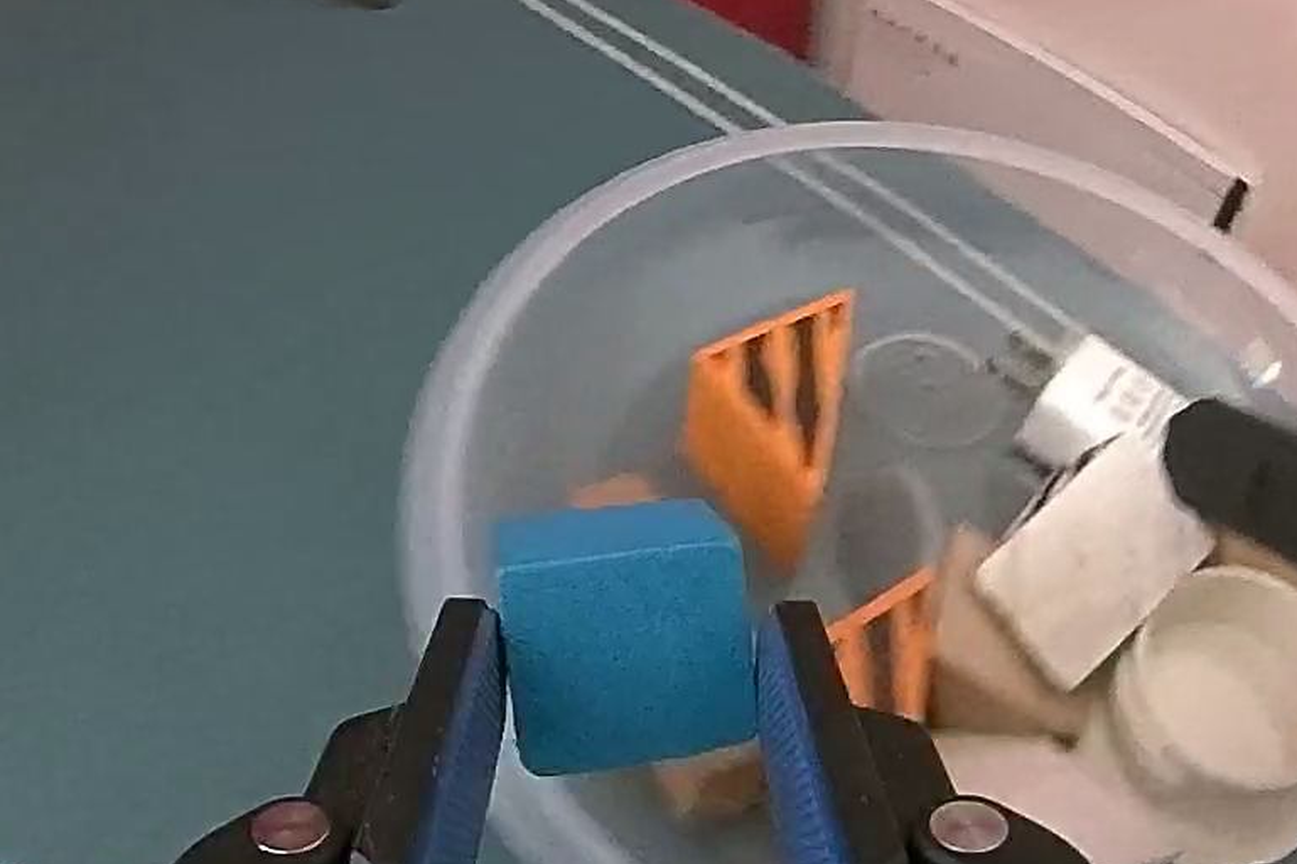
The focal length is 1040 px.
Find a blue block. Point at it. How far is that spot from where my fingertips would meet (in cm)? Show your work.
Where the fingertips would meet: pixel (638, 629), depth ~ 13.1 cm
Blue block: pixel (629, 662), depth ~ 12.5 cm
Ahead = object depth - fingertip depth = 12.5 - 13.1 = -0.6 cm
Right of the fingertips ~ -0.1 cm
Down from the fingertips ~ 0.3 cm
Distance = sqrt(ahead**2 + right**2 + down**2) = sqrt((-0.6)**2 + (-0.1)**2 + 0.3**2) = 0.7 cm
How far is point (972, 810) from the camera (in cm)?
8.0
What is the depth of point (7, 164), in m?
0.292
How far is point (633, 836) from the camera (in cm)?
14.7
